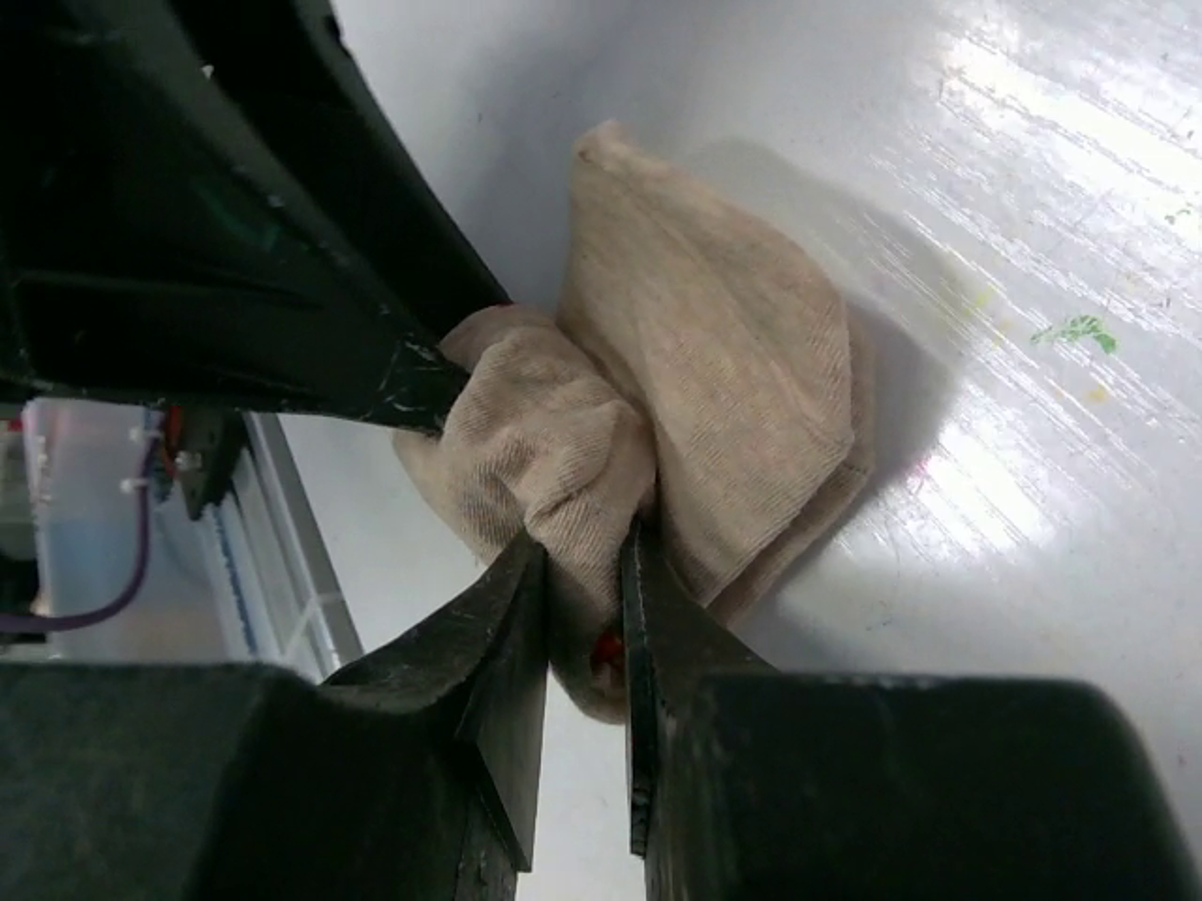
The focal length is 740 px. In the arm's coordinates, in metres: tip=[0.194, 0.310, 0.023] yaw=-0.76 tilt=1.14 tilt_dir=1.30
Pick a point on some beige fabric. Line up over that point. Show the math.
Beige fabric: pixel (724, 376)
Going straight down, the gripper lands at: (647, 534)
Error right in the picture ~ 0.035 m
Error up in the picture ~ 0.029 m
Picture right, in the arm's axes = (cos(yaw), sin(yaw)) = (cos(-0.76), sin(-0.76)) = (0.725, -0.689)
Picture up, in the arm's axes = (-sin(yaw), cos(yaw)) = (0.689, 0.725)
Move = error right * picture right + error up * picture up = 0.035 * (0.725, -0.689) + 0.029 * (0.689, 0.725) = (0.045, -0.003) m
New position = tip + move = (0.194, 0.310) + (0.045, -0.003) = (0.239, 0.307) m
Length of the move = sqrt(0.045**2 + (-0.003)**2) = 0.045 m
Lined up to begin with (within 0.02 m)? 0.045 >= 0.02, so no
